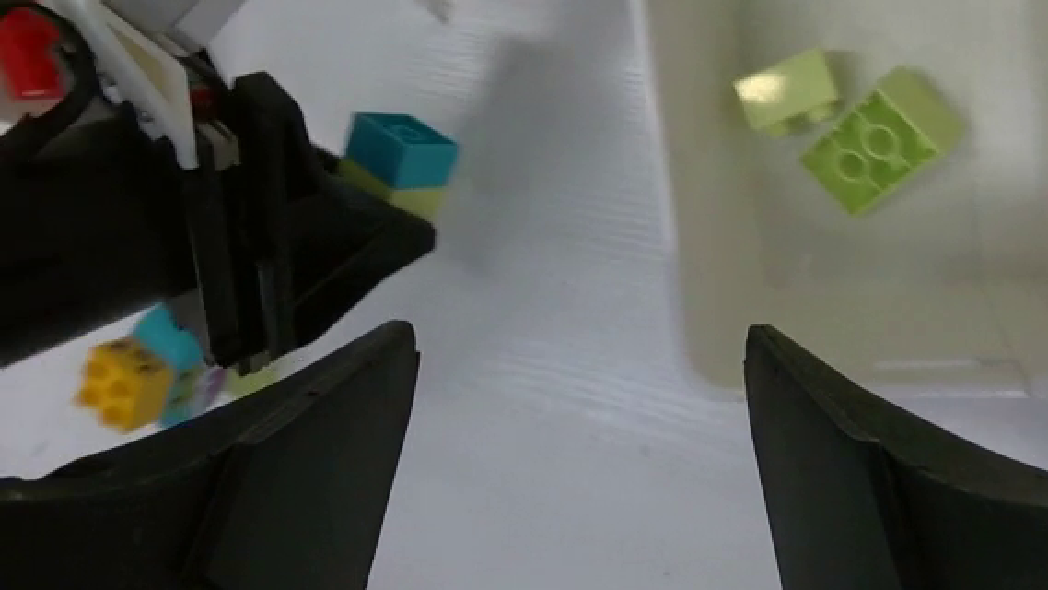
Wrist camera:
To set a block down between the yellow lego seen at (x=129, y=378) and the cyan lego seen at (x=398, y=150) in the image, which side of the cyan lego seen at (x=398, y=150) should it go on, left or right?

left

If the camera pans right, will the yellow lego seen at (x=129, y=378) drift toward the middle of the frame?

no

